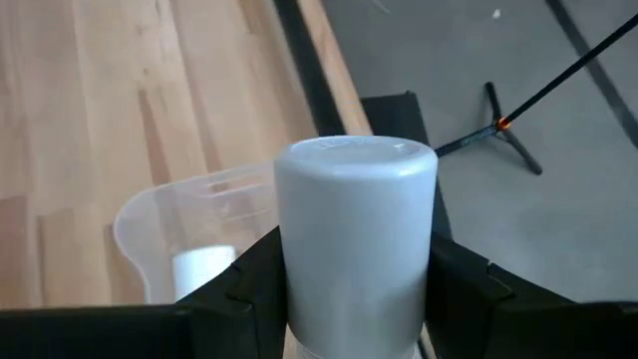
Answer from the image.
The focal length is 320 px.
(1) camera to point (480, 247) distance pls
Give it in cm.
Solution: 109.0
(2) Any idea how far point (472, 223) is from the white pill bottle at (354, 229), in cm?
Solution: 116.1
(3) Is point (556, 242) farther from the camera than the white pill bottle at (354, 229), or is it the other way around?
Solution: point (556, 242)
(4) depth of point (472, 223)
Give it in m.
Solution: 1.110
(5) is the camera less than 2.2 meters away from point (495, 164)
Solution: yes
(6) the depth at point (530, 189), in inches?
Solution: 45.3
